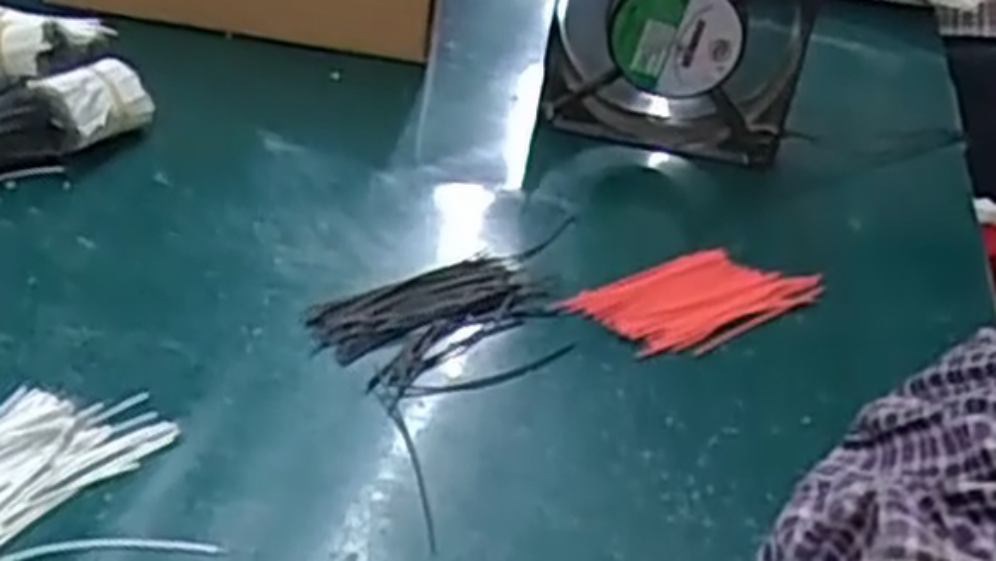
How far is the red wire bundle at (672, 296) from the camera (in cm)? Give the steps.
Edge pixels: (555, 306), (822, 285)
True span ~ 10.7 cm
Span in the image = sqrt((822 - 555)**2 + (306 - 285)**2) = 268 px
Focal length ~ 1250 px
Depth = focal length * true span / span in the image = 1250 * 10.7 / 268 = 49.9 cm
